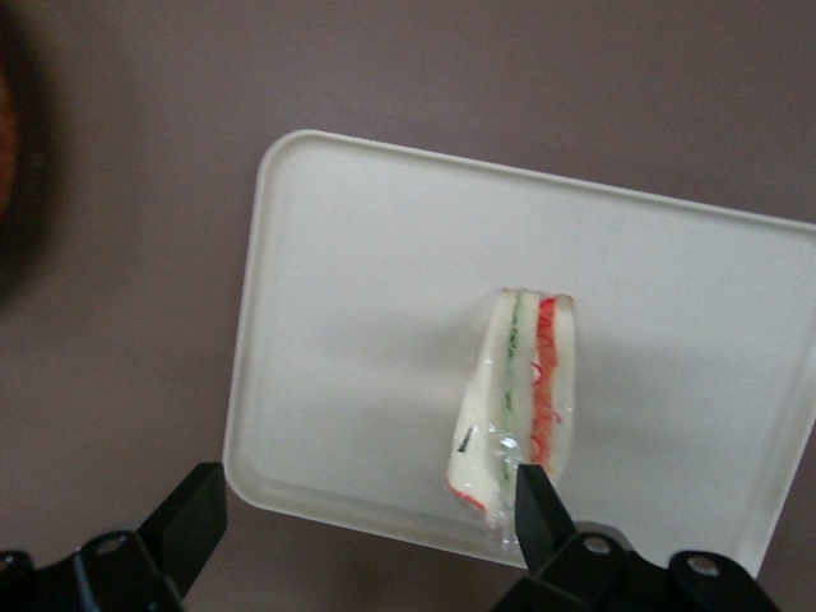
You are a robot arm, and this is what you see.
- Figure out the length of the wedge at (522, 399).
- Somewhere around 14.6cm.
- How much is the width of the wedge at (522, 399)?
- About 6.8cm.
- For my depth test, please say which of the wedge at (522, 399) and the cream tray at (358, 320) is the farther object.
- Looks like the cream tray.
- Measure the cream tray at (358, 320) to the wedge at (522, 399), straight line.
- The distance is about 12.0cm.
